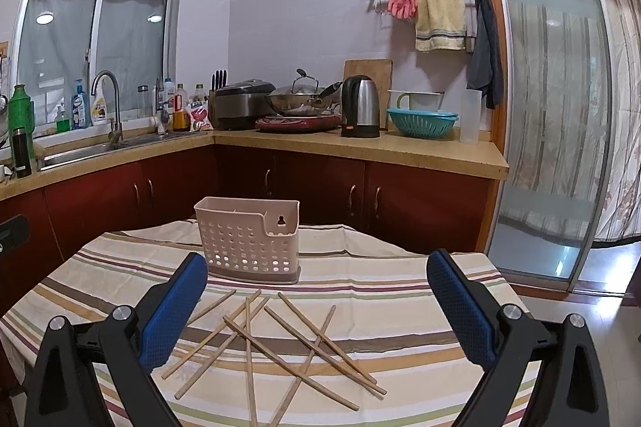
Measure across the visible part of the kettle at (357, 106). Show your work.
True span ≈ 13.8 cm
Edges: (341, 106), (379, 106)
Span in the image = 379 - 341 = 38 px
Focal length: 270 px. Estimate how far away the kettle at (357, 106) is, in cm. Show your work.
Distance = focal length · true span / span in the image = 270 · 13.8 / 38 = 98.1 cm
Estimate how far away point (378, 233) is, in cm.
83.4
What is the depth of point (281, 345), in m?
0.33
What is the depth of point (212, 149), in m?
1.15
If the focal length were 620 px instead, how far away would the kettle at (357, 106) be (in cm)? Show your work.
Distance = focal length · true span / span in the image = 620 · 13.8 / 38 = 225.2 cm
